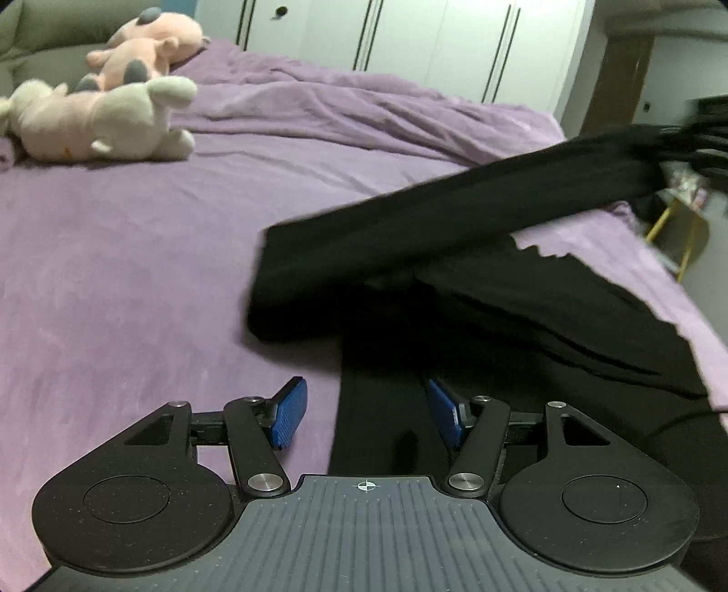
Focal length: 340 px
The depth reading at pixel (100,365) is one hundred seventy millimetres.
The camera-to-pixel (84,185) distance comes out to three hundred fifty-seven millimetres.
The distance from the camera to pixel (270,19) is one thousand five hundred five millimetres.
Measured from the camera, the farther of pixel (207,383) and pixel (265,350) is pixel (265,350).
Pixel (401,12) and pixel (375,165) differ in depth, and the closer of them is pixel (375,165).
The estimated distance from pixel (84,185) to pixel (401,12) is one thousand nine hundred sixty-six millimetres.
